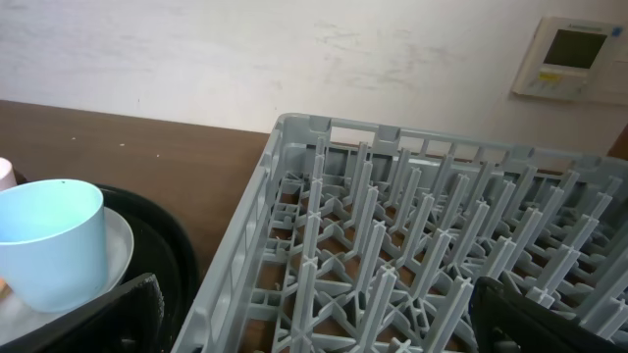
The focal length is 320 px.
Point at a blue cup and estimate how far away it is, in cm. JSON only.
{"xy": [53, 241], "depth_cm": 20.5}
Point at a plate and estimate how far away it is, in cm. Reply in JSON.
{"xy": [23, 320], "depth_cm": 24.2}
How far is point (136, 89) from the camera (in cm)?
59.3
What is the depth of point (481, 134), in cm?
60.4
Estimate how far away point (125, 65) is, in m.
0.57
